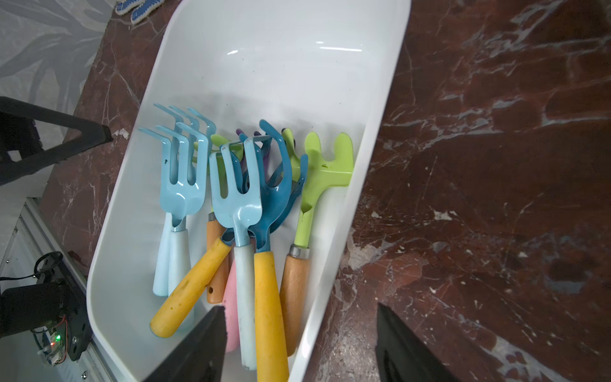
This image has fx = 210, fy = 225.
Question: How much lateral travel brings the tool tip in line with the yellow handle @ x=177, y=307, in centimetres? Positive means left.
Answer: 11.1

Question: left/right distance from the fingertips to the pink handle @ x=230, y=297
[centimetres] Positive means left.
Answer: 6.8

Question: depth of the yellow handle @ x=177, y=307
[centimetres]
Answer: 19.4

Question: Along the line the hand is pointing, how far ahead of the fingertips does the pink handle @ x=230, y=297 lie, in centimetres?
Answer: 8.1

